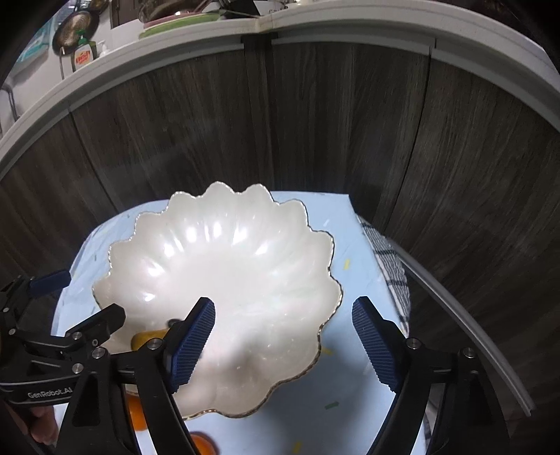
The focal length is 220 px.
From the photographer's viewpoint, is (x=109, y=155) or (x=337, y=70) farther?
(x=109, y=155)

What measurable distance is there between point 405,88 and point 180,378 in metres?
0.34

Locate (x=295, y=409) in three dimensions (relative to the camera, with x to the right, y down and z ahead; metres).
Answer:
(0.012, 0.165, 0.164)

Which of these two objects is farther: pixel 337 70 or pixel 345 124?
pixel 345 124

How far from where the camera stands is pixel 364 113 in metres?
0.27

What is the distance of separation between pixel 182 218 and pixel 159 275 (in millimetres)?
88

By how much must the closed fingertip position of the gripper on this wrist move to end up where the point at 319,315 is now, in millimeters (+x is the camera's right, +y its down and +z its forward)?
(31, 29, 52)

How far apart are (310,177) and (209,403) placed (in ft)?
1.51

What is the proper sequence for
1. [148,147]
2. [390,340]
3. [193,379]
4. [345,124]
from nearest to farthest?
[390,340] < [193,379] < [345,124] < [148,147]

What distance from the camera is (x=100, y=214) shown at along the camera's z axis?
37.6cm

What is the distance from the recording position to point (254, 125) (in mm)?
487

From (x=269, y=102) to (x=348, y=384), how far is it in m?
0.57

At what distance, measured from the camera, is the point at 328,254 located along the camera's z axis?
20.9cm

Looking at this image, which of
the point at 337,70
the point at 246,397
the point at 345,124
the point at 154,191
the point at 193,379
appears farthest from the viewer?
the point at 154,191

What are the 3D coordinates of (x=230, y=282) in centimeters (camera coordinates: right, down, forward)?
(-6.5, 5.1, 25.8)

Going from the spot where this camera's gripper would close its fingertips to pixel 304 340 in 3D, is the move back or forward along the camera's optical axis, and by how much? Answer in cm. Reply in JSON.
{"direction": "forward", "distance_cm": 4.6}

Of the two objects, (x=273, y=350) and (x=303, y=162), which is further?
(x=303, y=162)

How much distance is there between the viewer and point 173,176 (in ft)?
1.48

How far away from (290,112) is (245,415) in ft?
1.66

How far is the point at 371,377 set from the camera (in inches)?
6.92

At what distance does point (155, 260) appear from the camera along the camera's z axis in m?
0.27

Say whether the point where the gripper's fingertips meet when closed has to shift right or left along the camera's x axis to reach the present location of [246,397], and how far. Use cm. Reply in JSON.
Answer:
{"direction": "left", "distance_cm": 3.0}

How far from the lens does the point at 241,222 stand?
0.29 meters

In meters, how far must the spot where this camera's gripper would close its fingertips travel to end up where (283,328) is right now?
0.10

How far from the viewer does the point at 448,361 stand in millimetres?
55

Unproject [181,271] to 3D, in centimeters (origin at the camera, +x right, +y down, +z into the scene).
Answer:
(-14.0, 4.2, 27.1)

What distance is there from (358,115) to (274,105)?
0.837 ft
